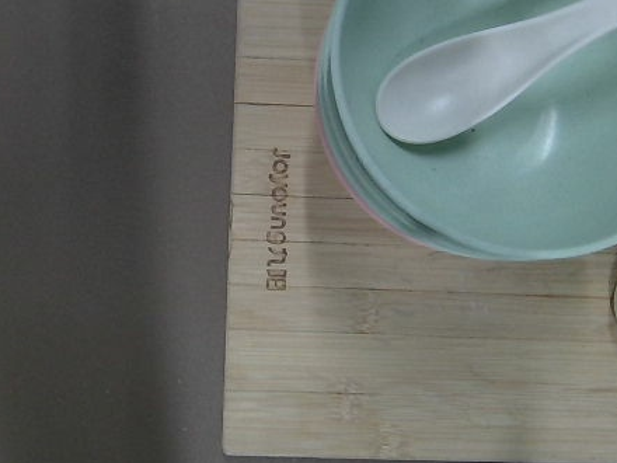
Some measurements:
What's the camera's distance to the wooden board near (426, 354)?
Roughly 33.2 cm
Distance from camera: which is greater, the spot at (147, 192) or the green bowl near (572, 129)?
The spot at (147, 192)
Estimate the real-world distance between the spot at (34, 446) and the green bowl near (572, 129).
Roughly 29.9 cm
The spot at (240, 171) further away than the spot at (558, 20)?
Yes
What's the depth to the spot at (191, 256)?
Roughly 33.1 cm
